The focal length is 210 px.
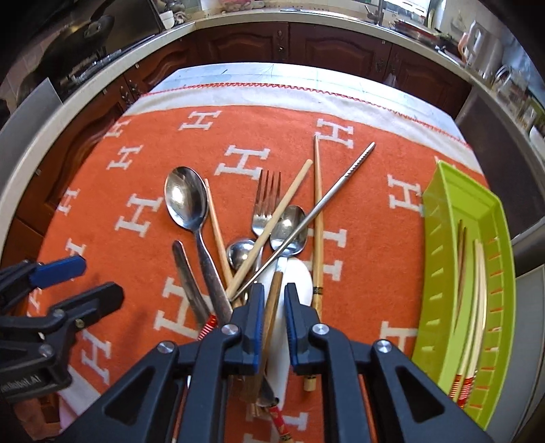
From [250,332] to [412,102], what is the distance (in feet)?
1.54

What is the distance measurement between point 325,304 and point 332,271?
26 millimetres

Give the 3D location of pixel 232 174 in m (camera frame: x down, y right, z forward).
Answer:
(-0.058, -0.039, 0.193)

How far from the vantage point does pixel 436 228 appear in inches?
5.62

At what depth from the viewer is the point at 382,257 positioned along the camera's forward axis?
0.16m

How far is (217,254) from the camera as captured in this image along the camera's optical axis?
160 millimetres

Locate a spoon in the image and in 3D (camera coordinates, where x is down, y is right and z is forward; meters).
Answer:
[273, 307], at (0.042, 0.000, 0.116)

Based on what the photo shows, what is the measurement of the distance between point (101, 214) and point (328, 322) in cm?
25.7

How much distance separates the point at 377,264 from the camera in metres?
0.15

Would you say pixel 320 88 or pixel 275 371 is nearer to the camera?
pixel 275 371

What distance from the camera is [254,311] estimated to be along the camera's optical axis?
91 mm

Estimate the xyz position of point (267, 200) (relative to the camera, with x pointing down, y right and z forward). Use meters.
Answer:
(-0.030, -0.004, 0.179)

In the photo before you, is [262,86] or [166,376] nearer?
[166,376]

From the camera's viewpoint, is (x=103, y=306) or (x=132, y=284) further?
(x=132, y=284)

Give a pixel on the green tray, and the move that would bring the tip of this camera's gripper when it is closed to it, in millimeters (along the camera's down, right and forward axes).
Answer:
(443, 259), offset (-17, 132, -7)

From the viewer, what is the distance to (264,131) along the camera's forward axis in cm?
21.9

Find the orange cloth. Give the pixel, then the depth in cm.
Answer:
[153,164], 20.5 cm

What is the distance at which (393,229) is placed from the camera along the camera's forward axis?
0.17 m

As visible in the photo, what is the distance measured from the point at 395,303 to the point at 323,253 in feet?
0.25

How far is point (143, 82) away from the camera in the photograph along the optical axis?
1.254ft
